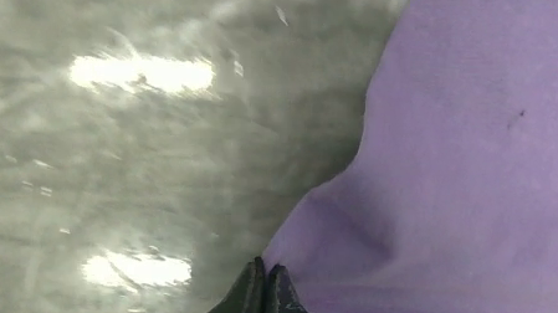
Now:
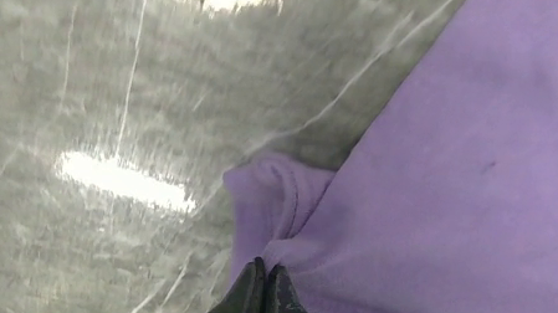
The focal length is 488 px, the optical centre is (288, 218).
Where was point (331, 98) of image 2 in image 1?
out of view
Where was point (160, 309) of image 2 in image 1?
out of view
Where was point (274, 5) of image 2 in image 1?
out of view
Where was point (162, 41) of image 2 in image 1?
out of view
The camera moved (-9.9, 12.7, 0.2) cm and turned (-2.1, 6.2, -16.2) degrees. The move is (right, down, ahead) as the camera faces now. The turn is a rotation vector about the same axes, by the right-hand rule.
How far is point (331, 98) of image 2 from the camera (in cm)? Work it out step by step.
Same point in image 1: out of view, so can't triangulate
Depth by eye: about 18.4 cm
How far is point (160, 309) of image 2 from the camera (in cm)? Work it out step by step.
Same point in image 1: out of view, so can't triangulate
Depth by eye: about 20.8 cm
